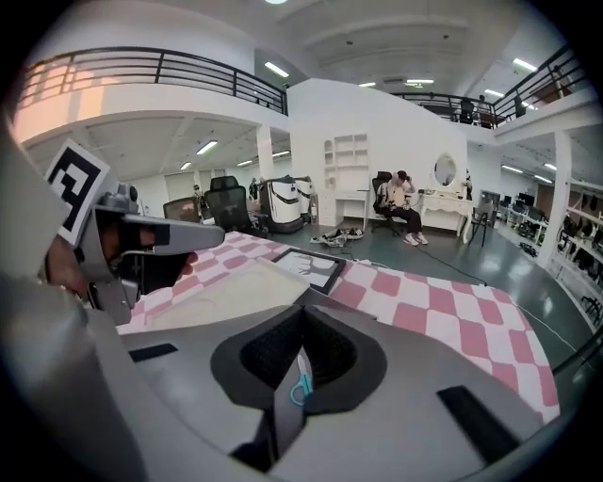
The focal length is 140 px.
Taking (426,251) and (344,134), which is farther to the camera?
(344,134)

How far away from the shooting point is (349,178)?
2819 mm

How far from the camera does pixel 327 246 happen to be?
213.1cm

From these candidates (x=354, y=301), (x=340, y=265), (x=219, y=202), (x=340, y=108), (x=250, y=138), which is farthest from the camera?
(x=250, y=138)

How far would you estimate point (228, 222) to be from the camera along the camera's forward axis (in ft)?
5.403

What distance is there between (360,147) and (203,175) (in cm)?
572.4

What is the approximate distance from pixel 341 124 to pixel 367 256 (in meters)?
2.738

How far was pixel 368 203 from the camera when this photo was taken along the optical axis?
2744 millimetres

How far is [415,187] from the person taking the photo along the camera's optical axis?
2.210 m

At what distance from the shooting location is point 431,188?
203.5cm

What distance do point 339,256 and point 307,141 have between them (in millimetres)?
2820

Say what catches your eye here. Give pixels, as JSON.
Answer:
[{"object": "scissors", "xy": [299, 388]}]

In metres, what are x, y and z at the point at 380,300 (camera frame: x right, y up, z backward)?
(0.160, -0.132, -0.261)

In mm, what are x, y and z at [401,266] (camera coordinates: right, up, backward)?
(1155, -350, -1463)

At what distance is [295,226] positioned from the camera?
2.780 metres

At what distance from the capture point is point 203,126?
7.885 feet

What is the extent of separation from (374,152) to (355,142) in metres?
0.426

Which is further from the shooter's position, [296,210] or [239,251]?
[296,210]
